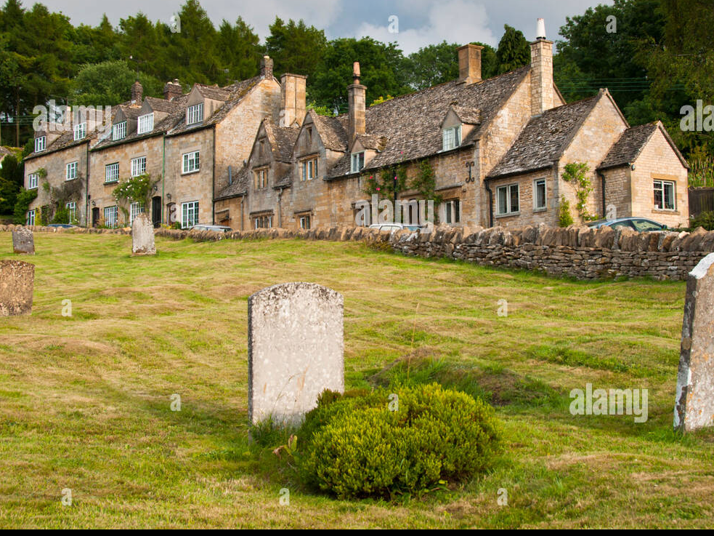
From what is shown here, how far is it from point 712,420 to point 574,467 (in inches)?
94.9

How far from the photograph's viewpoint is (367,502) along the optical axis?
722cm

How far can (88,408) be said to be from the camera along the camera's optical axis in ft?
36.3

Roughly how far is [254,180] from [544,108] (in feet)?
67.7

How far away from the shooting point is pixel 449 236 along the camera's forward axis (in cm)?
2750

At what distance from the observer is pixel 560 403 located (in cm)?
1045

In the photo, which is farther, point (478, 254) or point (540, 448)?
point (478, 254)

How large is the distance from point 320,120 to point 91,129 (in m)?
28.4

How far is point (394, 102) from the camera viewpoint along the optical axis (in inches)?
1846

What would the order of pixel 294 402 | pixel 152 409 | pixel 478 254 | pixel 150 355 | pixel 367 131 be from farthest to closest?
pixel 367 131 → pixel 478 254 → pixel 150 355 → pixel 152 409 → pixel 294 402

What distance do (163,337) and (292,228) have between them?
31.1 meters

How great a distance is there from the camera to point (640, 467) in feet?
24.0

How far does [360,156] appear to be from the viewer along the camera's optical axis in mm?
42727

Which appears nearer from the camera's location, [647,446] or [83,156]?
[647,446]

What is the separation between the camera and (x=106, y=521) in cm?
643

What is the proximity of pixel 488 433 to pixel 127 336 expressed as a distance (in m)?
10.1

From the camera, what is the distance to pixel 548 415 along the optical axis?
395 inches

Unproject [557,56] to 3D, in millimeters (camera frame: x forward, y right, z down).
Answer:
(70947, 20020, -21116)

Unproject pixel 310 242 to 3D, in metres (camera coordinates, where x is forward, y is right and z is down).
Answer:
(32.05, -2.03, -1.13)

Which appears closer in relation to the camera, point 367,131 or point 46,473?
point 46,473

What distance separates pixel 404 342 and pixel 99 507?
356 inches

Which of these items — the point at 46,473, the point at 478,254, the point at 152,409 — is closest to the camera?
the point at 46,473

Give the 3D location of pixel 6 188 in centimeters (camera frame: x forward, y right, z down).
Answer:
(7154, -3369, -774)
